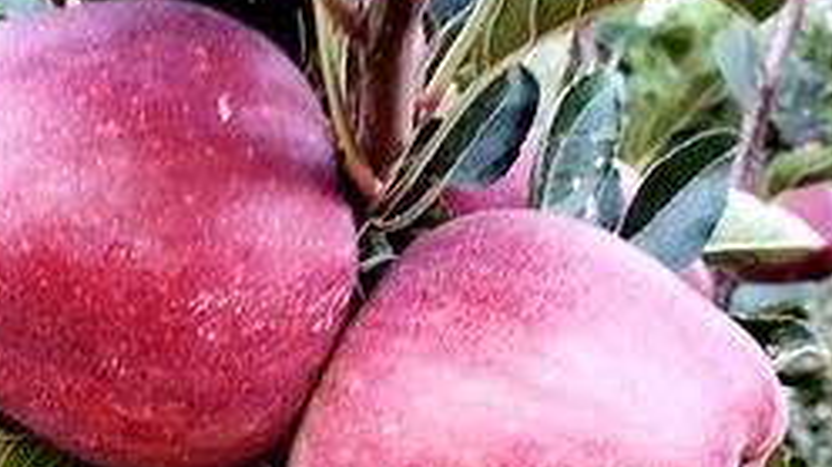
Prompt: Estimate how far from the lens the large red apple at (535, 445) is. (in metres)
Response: Somewhere near 0.375 m.

